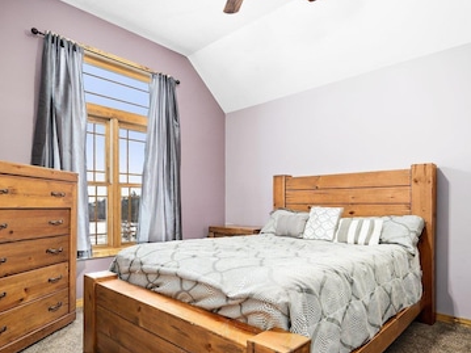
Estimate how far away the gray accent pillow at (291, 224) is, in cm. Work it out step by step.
Opposite edges: (275, 225), (305, 225)
Actual size ≈ 28.7 cm
Size in the image = 305 - 275 = 30 px
Focal length ≈ 330 px
Depth = focal length × actual size / size in the image = 330 × 28.7 / 30 = 315.7 cm
